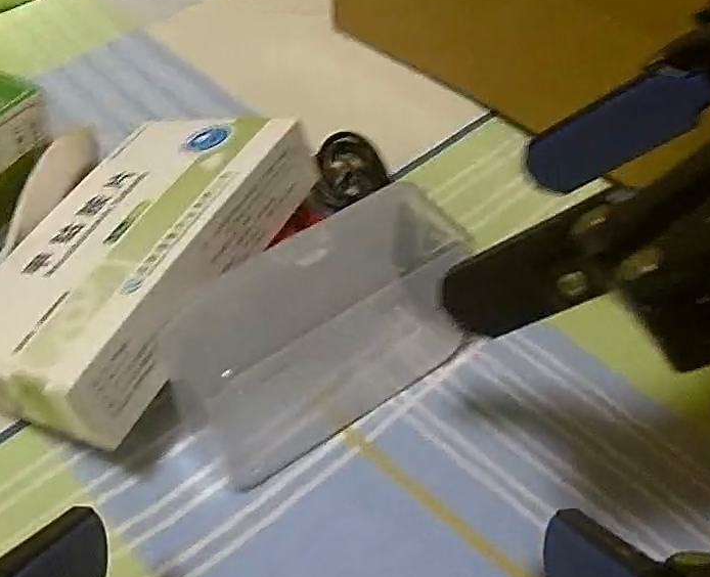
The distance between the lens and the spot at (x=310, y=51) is 34.9 centimeters.
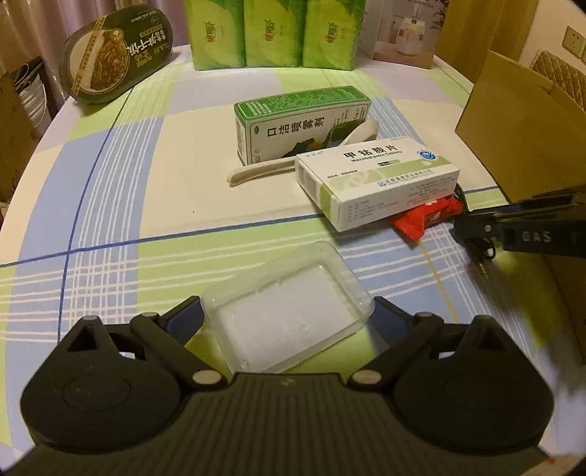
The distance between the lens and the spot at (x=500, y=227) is 14.1 centimeters.
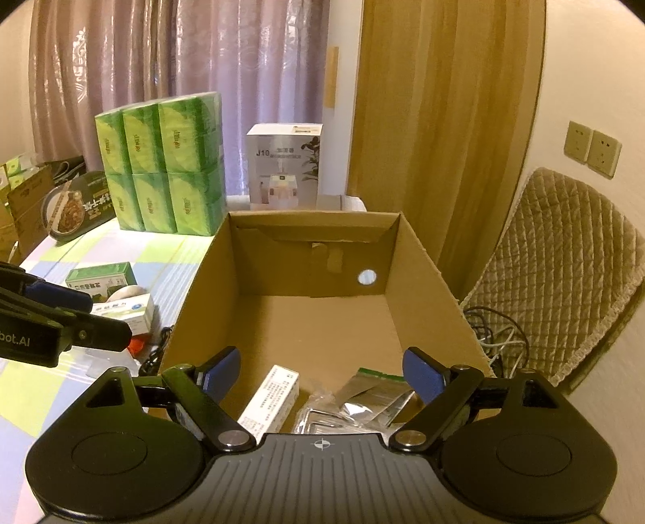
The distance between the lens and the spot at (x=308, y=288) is 41.0 centimeters.
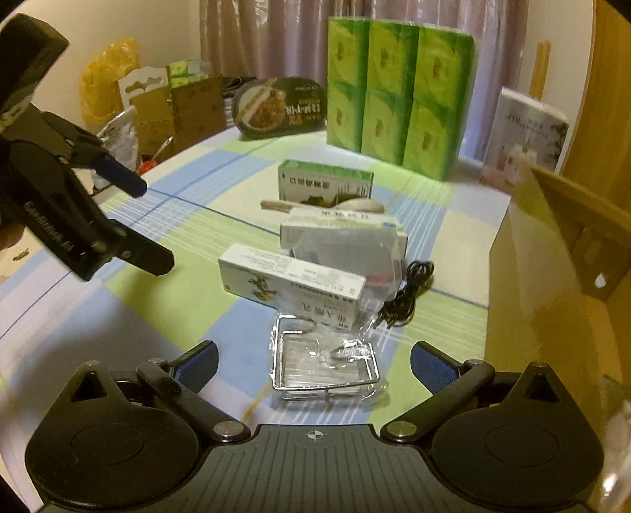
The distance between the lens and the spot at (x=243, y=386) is 20.7 centimeters.
